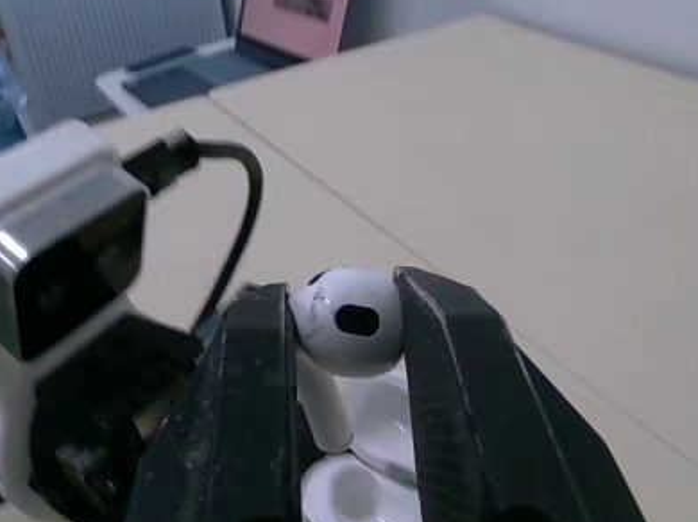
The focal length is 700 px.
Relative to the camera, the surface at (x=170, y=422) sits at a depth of 0.068 m.
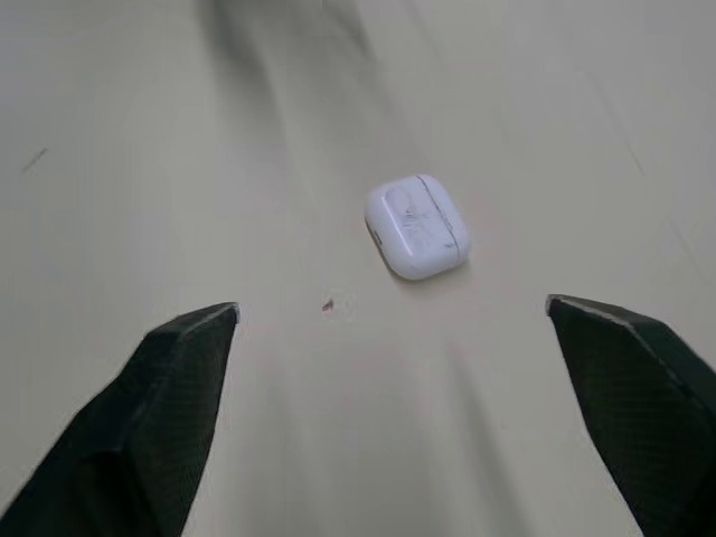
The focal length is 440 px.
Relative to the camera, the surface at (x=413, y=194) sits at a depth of 0.213 m.
